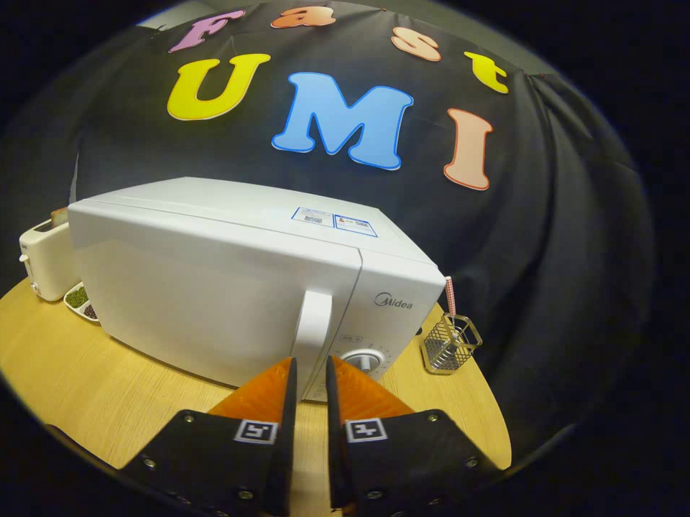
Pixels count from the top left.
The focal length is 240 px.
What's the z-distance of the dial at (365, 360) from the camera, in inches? 7.5 inches
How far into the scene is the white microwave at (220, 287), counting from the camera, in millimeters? 149 millimeters
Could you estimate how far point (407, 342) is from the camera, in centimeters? 19.3 centimeters
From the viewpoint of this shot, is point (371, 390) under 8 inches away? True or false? true
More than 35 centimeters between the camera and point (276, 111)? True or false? true
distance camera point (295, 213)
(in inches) 9.0 inches
